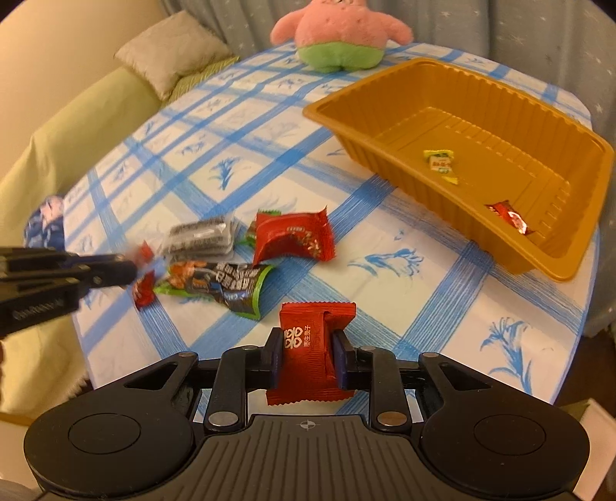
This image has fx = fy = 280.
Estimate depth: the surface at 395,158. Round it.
0.19 metres
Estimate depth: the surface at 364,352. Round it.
0.10 metres
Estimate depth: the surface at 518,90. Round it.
0.21 metres
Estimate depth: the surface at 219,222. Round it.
0.26 metres
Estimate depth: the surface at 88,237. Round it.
0.35 metres
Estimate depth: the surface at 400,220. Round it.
0.24 metres
